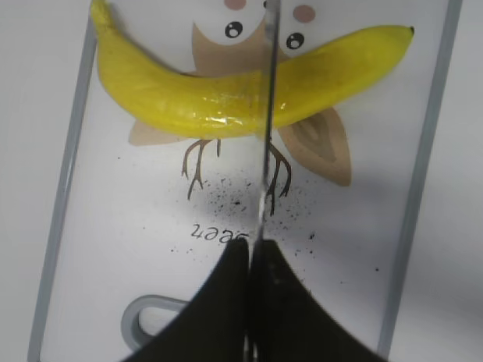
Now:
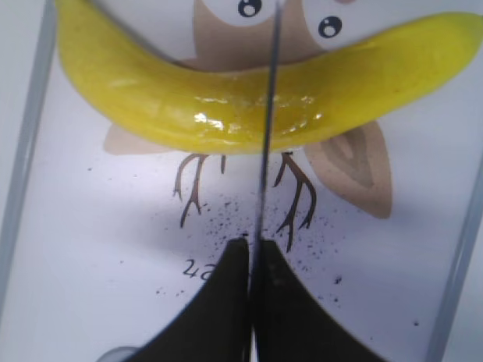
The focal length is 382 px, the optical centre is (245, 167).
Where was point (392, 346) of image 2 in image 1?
[359, 288]
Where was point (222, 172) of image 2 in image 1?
[218, 156]
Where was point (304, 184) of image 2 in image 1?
[281, 161]
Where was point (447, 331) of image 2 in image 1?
[404, 276]
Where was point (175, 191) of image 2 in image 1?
[183, 172]
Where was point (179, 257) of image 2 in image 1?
[187, 223]
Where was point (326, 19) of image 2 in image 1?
[292, 35]
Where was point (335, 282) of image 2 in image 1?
[310, 238]
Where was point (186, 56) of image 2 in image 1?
[189, 69]
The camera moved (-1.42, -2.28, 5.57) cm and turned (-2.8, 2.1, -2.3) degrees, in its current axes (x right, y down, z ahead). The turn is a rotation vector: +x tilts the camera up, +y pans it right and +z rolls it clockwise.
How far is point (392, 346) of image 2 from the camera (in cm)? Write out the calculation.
In image 1: (359, 288)
Lens distortion: small
Corrected for the turn = (359, 288) rotated by (2.8, -2.1, 2.3) degrees = (338, 271)
Disparity in y = 271 − 346 = -75 px
Pixels from centre = 271 − 167 = 104 px
Depth = (focal length × move down − pixels from centre × move ahead) / disparity = (382 × (-2.28) − 104 × 5.57) / (-75) = (-870.96 − 579.28) / (-75) = -1450.24 / (-75) = 19.3 cm
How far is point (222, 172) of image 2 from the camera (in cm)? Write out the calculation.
In image 1: (218, 156)
Lens distortion: small
Corrected for the turn = (218, 156) rotated by (2.8, -2.1, 2.3) degrees = (205, 136)
Disparity in y = 136 − 172 = -36 px
Pixels from centre = 136 − 167 = -31 px
Depth = (focal length × move down − pixels from centre × move ahead) / disparity = (382 × (-2.28) − (-31) × 5.57) / (-36) = (-870.96 − (-172.67)) / (-36) = -698.29 / (-36) = 19.4 cm
